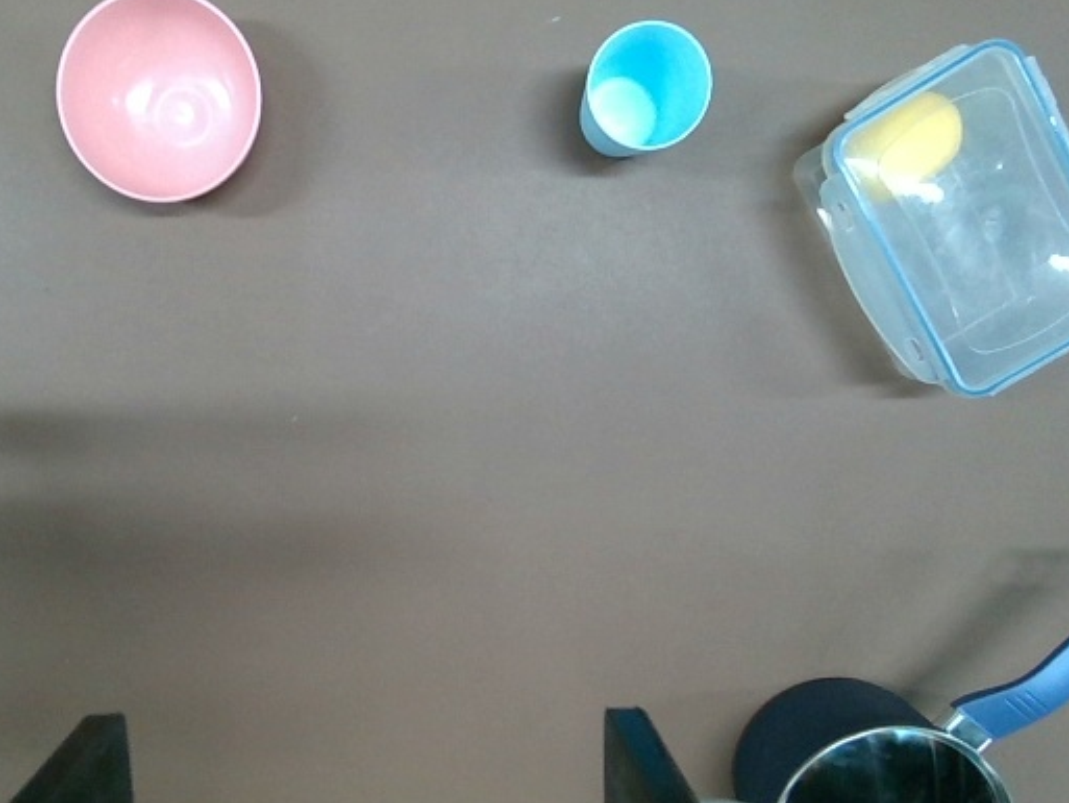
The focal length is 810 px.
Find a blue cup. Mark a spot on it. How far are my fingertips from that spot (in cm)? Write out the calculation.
Where the fingertips would meet: at (370, 720), depth ≈ 16.4 cm
Blue cup: at (649, 80), depth ≈ 55.1 cm
Forward = object depth - fingertip depth = 55.1 - 16.4 = 38.7 cm
Right of the fingertips ≈ 16.5 cm
Down from the fingertips ≈ -29.8 cm
Straight-line distance = √(forward² + right² + down²) = √(38.7² + 16.5² + (-29.8)²) = 51.6 cm
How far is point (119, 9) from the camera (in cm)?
52.1
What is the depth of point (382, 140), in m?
0.575
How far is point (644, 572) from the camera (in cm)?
62.0
